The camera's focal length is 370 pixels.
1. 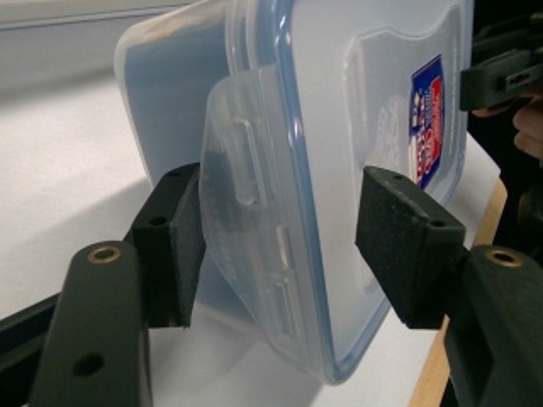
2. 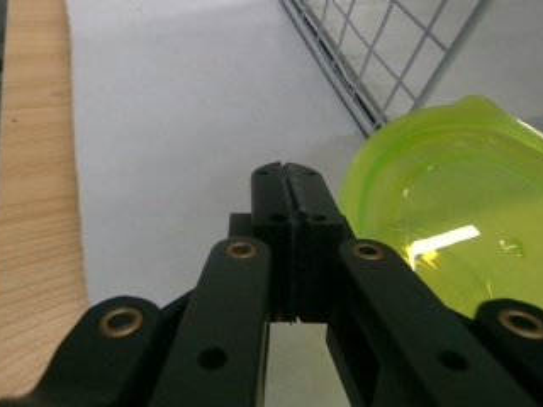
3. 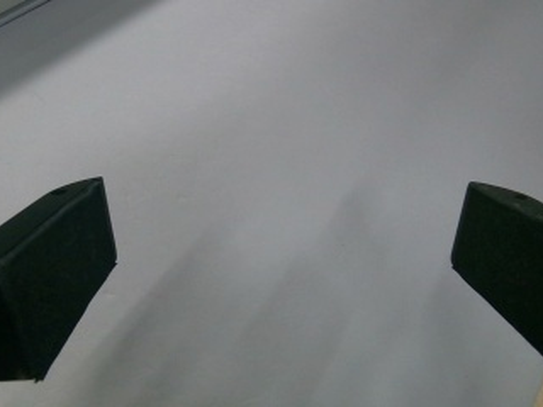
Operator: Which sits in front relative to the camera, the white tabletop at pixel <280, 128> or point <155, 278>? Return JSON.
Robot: {"answer": "point <155, 278>"}
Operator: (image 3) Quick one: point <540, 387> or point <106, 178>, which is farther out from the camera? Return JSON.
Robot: {"answer": "point <106, 178>"}
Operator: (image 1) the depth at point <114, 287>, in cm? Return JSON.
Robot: {"answer_cm": 6.5}
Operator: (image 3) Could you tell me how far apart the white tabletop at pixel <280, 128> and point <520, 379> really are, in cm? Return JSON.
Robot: {"answer_cm": 12.2}
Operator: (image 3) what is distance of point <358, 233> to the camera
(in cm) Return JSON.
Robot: {"answer_cm": 13.8}
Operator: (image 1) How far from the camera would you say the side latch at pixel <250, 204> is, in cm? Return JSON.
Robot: {"answer_cm": 10.6}
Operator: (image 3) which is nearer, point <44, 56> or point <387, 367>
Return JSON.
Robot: {"answer": "point <387, 367>"}
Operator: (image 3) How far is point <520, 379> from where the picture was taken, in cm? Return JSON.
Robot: {"answer_cm": 11.7}
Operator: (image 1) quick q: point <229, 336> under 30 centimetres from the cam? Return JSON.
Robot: {"answer": true}
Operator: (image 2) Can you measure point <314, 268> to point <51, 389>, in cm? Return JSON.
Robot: {"answer_cm": 5.5}
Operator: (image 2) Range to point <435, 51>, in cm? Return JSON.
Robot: {"answer_cm": 22.7}
